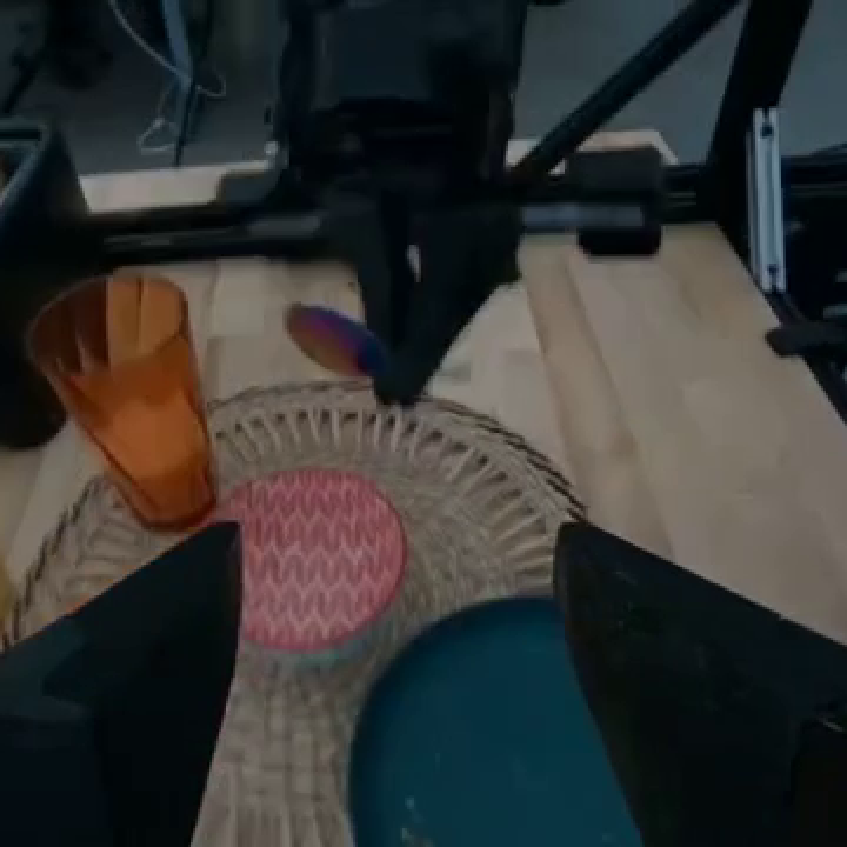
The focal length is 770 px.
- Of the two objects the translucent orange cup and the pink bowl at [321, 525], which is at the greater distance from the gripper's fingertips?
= translucent orange cup
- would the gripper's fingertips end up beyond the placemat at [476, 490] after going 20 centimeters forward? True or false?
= false
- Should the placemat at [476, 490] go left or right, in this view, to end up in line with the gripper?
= left
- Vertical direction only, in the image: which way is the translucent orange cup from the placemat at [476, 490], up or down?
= up
